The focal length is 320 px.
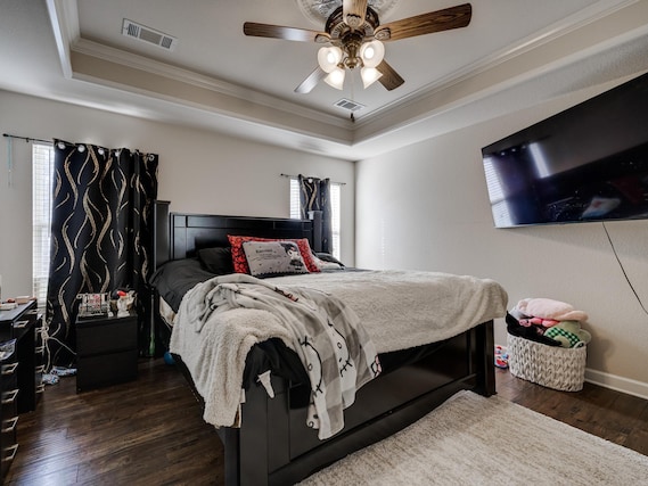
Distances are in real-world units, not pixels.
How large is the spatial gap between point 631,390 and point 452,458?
1827mm

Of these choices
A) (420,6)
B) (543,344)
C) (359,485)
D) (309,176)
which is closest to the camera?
(359,485)

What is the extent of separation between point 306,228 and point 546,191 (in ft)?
7.88

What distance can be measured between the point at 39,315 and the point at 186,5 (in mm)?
2388

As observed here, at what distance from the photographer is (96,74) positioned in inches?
95.5

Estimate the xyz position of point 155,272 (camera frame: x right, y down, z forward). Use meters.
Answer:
(-1.54, 0.27, 2.85)

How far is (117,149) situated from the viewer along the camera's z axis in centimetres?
297

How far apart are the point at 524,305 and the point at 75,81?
419 cm

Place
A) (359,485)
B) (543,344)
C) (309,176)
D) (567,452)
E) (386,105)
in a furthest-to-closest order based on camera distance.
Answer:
(309,176)
(386,105)
(543,344)
(567,452)
(359,485)

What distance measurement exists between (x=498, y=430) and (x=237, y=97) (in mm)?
3395

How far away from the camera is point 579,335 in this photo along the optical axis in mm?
2595

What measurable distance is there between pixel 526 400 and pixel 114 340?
122 inches

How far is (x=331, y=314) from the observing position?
1.53m

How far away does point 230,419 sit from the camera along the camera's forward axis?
108cm

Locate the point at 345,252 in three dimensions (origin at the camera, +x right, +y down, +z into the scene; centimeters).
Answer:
(32, 14, 493)

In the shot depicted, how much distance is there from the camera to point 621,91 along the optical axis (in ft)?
7.02

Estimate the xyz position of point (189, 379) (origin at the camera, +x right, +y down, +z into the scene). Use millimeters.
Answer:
(-738, 747, 1721)

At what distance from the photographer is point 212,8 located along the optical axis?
81.0 inches

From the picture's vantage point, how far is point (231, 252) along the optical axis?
2.90m

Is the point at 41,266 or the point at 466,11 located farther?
the point at 41,266

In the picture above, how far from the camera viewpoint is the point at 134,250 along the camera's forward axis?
2988 millimetres

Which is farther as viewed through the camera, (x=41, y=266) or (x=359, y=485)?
(x=41, y=266)

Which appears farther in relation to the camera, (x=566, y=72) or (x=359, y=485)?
(x=566, y=72)
